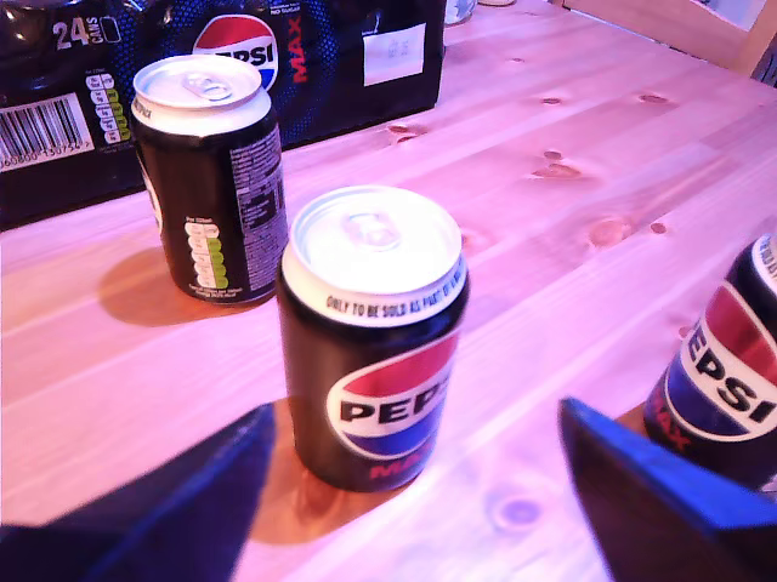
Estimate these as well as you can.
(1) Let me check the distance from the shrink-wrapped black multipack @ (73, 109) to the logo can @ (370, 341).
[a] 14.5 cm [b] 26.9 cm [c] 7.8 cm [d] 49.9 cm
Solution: [b] 26.9 cm
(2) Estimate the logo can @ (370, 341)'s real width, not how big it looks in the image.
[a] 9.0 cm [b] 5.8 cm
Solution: [b] 5.8 cm
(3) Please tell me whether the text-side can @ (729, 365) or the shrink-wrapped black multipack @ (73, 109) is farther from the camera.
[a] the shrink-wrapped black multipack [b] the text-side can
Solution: [a] the shrink-wrapped black multipack
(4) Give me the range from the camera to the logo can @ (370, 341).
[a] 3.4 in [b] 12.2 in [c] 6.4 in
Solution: [c] 6.4 in
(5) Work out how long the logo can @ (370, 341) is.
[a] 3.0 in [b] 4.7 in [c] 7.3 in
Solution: [b] 4.7 in
